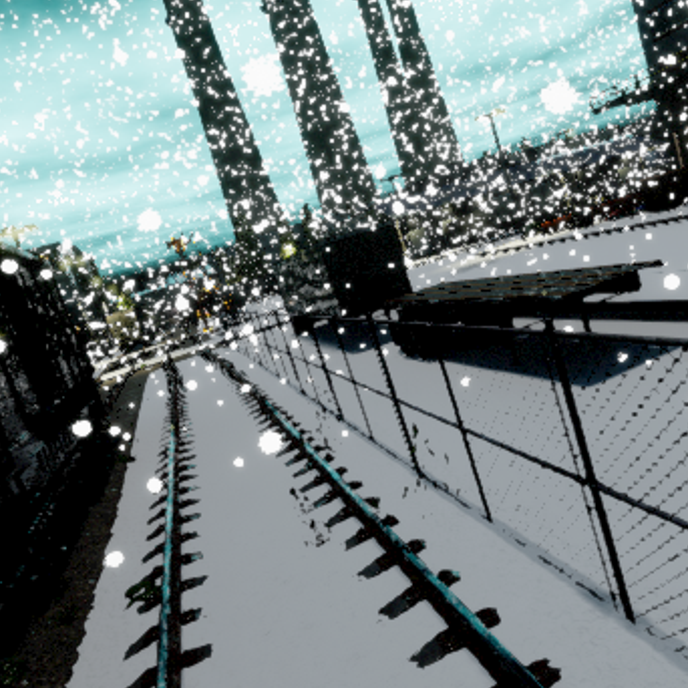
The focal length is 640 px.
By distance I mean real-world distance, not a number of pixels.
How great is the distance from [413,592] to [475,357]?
10.9 meters

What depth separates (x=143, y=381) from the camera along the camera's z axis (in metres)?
33.6

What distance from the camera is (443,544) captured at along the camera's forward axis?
5.93 metres

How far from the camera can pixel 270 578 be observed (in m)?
6.64

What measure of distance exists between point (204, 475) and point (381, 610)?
6690mm

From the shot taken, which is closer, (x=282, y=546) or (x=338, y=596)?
(x=338, y=596)

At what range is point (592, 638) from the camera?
3977 millimetres

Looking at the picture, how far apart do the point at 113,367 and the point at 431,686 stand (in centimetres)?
5331

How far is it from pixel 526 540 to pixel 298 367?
17.9 m

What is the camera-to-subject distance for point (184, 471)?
12198 mm

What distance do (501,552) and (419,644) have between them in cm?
119

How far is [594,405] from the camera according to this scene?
9.34 meters

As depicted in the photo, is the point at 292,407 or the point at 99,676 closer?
the point at 99,676

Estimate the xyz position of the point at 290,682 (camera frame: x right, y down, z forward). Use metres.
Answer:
(-0.35, 2.45, 4.82)

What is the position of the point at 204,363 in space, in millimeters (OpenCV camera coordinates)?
(-6333, 889, 31919)

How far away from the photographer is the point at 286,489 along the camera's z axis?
920 cm

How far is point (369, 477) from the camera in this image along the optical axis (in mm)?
8416

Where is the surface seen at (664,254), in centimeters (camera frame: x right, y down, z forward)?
(1102, -307, 2057)

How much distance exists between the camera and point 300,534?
7.46 m

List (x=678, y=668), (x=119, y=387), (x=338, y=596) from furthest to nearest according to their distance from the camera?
1. (x=119, y=387)
2. (x=338, y=596)
3. (x=678, y=668)

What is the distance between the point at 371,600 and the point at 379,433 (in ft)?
17.0

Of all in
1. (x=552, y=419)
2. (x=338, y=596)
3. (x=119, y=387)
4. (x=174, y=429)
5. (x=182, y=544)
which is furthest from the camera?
(x=119, y=387)

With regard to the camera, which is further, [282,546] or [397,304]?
[397,304]
